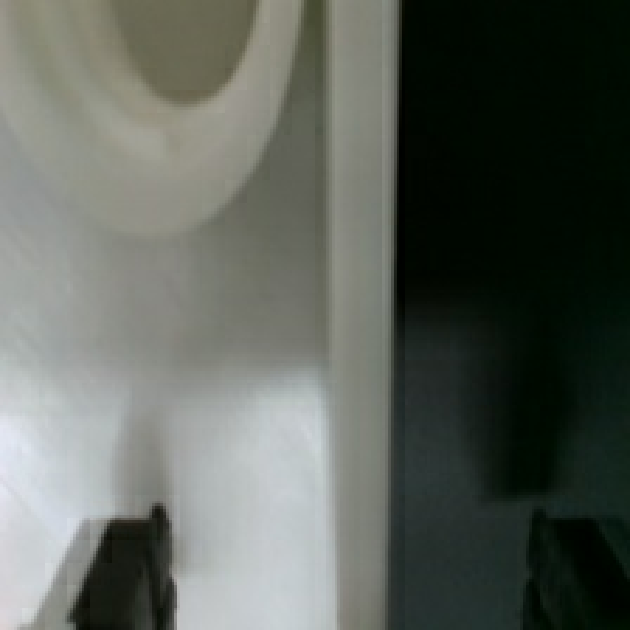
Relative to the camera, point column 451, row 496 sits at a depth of 10.3 cm.
